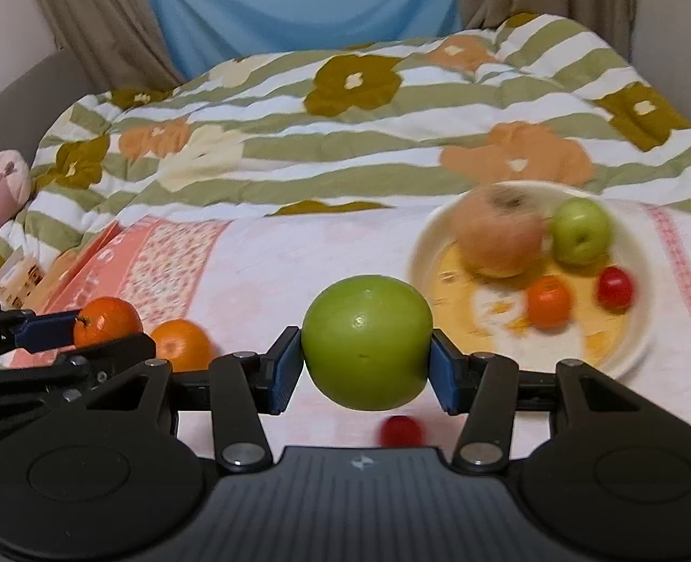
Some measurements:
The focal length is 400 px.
So how far away from us is the small green apple at (581,231) in this picture in m? 0.262 m
depth of the red cherry tomato at (400,431)
Measure in m. 0.233 m
Which is more close to camera, point (621,0) or the reddish apple at (500,238)? The reddish apple at (500,238)
Less than 0.4 m from the camera: is that where the cream bowl at (625,341) is? Reply YES or NO. YES
Pick the nearer of the large green apple at (366,343) and the orange tomato at (547,302). The large green apple
The reddish apple at (500,238) from the small green apple at (581,231), distance in m? 0.070 m
Please report the distance between the lens and point (649,172). Measure in m. 0.547 m
